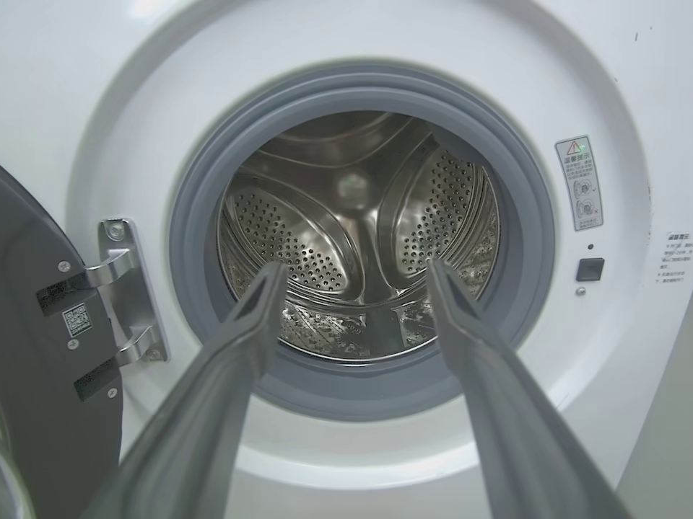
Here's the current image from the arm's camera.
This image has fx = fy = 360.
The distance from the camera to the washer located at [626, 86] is 237 mm.
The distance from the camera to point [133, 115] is 269 mm.
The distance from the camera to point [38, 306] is 242 mm.
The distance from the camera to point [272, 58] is 253 mm.
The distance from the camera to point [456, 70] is 252 mm.
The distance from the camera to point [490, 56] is 247 mm.
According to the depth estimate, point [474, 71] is 252 mm from the camera.
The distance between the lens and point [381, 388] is 399 mm.
